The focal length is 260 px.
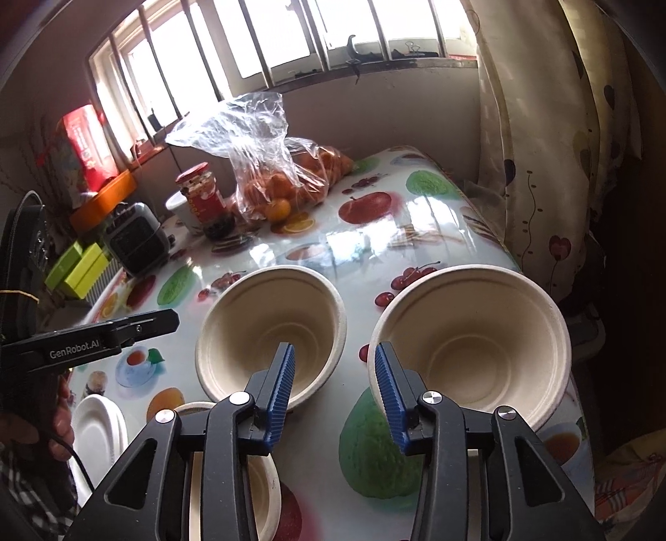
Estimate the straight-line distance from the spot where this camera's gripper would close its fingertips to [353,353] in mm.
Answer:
88

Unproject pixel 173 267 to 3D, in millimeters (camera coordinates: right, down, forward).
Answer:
(-298, -28, 413)

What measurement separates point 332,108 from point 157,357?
58.7cm

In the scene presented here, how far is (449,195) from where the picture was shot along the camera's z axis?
32.1 centimetres

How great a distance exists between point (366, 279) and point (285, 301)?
0.09 meters

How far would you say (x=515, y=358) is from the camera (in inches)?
5.71

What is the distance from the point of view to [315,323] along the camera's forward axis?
0.22m

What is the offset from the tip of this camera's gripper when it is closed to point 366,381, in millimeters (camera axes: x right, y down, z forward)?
(25, 42, 63)

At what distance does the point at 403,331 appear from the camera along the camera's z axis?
0.568ft

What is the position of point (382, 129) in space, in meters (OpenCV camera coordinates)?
(0.116, -0.357, 0.511)

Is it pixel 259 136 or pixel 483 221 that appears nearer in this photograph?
pixel 483 221

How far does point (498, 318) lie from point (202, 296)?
0.35m

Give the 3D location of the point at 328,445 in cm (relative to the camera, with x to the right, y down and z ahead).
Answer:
(-0.3, 12.0, 16.2)

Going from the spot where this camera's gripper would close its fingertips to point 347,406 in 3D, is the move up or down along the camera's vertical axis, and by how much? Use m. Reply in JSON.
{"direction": "down", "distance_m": 0.059}

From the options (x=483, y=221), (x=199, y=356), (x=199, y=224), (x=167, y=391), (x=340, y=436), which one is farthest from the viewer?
(x=199, y=224)

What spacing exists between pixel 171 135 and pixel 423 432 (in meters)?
0.57

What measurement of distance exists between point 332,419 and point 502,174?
60.4 cm

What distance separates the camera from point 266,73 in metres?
0.44

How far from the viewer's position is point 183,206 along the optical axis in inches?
16.39

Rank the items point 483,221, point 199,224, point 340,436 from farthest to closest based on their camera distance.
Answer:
1. point 199,224
2. point 483,221
3. point 340,436

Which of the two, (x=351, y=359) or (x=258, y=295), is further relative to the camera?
(x=258, y=295)

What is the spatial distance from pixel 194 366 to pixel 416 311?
0.23 m

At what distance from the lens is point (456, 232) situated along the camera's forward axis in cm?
26.6

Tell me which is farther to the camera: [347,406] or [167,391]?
[167,391]

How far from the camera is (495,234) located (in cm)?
26.9

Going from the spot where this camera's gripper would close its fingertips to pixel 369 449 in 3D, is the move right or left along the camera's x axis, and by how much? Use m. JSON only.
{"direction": "right", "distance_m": 0.025}

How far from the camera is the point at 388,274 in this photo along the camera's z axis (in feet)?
0.86
